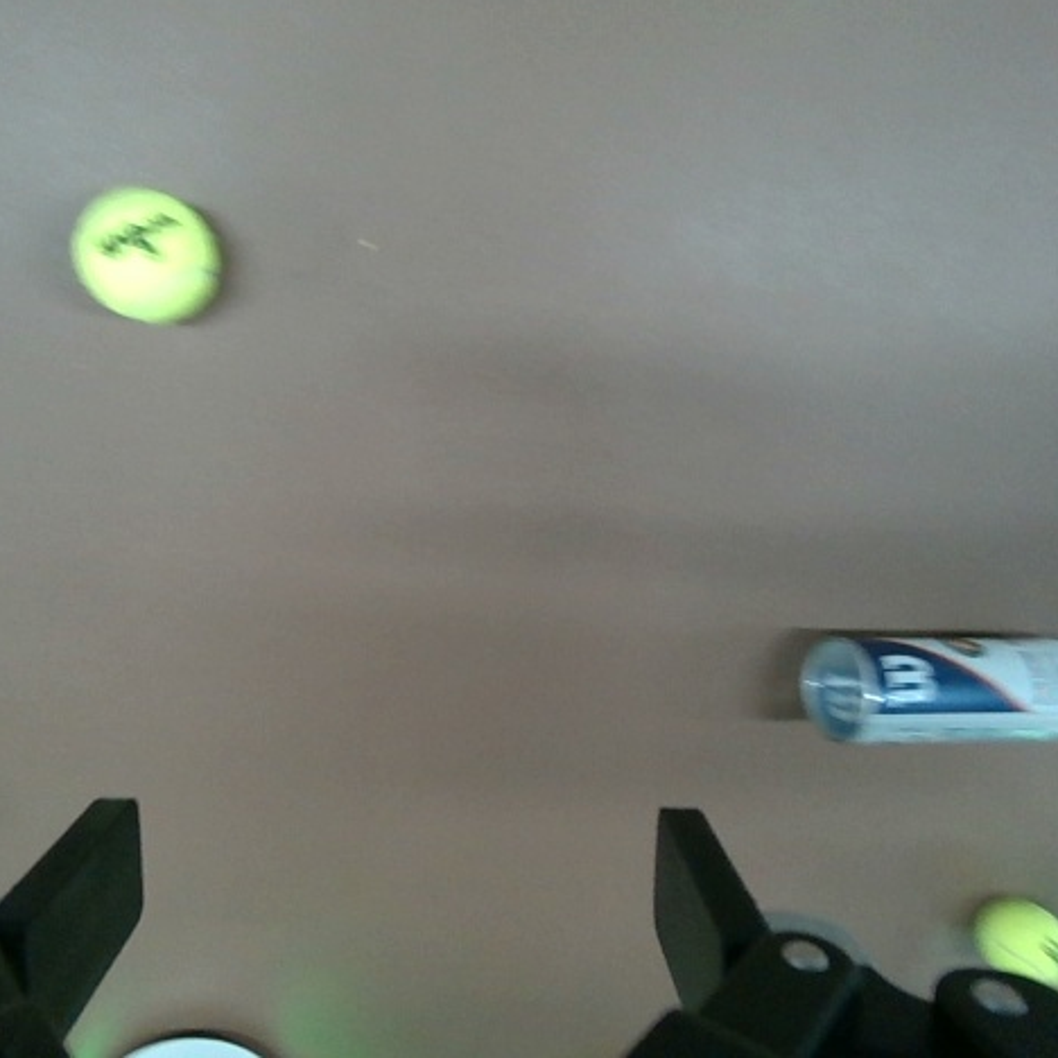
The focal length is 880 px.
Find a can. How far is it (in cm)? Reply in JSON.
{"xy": [871, 690], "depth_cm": 59.8}
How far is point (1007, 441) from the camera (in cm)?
63.5
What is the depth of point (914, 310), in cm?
59.1
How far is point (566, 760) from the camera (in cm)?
65.3
